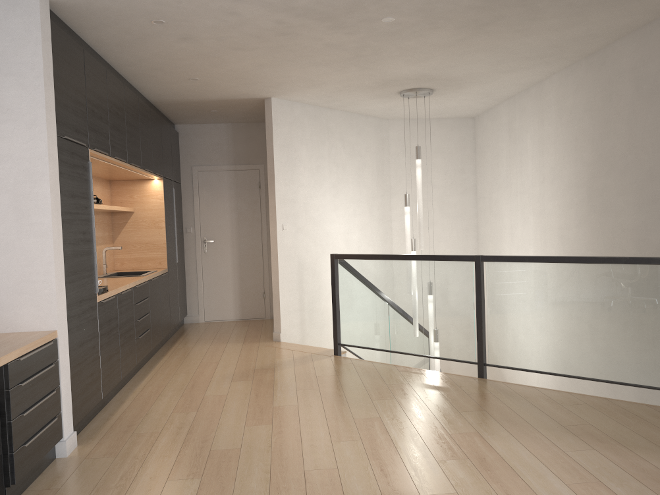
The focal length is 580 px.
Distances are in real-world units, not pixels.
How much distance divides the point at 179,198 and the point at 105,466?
16.0 feet

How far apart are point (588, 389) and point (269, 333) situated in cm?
354

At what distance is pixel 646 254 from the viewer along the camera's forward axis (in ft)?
14.7

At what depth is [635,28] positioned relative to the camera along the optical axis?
174 inches

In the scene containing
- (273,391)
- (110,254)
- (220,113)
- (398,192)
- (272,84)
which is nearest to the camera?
(273,391)

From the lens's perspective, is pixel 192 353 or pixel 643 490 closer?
pixel 643 490

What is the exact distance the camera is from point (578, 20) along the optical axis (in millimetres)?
4195

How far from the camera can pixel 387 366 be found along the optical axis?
206 inches

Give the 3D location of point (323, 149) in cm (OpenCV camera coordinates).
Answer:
(-8, -119, 706)

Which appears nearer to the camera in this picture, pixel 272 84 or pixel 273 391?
pixel 273 391

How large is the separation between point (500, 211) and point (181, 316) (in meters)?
4.29

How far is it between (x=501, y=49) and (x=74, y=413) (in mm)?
4228

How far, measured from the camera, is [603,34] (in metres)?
4.56

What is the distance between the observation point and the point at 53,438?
3281 millimetres

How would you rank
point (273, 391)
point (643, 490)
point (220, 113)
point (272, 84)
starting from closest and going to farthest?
point (643, 490)
point (273, 391)
point (272, 84)
point (220, 113)

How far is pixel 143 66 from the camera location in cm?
497

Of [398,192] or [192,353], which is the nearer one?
[192,353]

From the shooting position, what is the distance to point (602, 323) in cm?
416

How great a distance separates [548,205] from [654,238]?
1.75 metres

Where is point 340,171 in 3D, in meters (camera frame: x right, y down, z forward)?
(0.13, -0.96, 7.30)

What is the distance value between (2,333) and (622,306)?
397 cm

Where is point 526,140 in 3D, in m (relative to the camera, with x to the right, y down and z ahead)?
(2.20, -1.19, 6.53)

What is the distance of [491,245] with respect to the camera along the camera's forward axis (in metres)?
7.75
